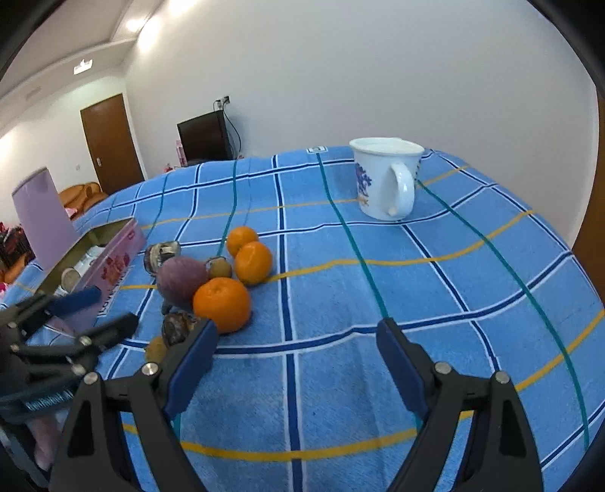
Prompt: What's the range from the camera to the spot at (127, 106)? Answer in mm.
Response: The camera is 2672 millimetres from the spot at (127, 106).

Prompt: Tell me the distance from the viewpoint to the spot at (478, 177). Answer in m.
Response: It's roughly 0.256 metres from the lens.

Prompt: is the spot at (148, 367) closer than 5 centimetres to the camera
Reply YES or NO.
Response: NO

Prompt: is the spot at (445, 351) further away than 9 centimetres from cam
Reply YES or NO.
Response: YES

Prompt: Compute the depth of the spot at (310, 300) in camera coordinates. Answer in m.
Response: Estimated at 0.190 metres.

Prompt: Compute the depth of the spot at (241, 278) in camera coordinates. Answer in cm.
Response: Approximately 21.0 centimetres.

